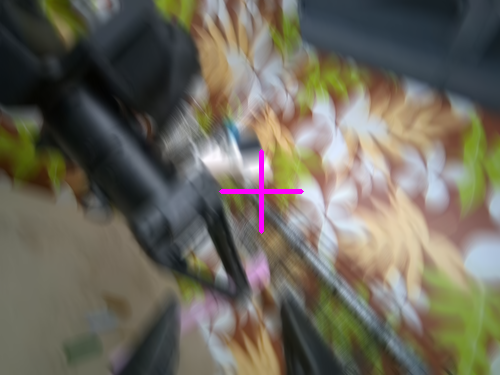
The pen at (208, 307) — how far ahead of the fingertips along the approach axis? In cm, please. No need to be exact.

5 centimetres

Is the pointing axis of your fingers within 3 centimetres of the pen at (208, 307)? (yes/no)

no

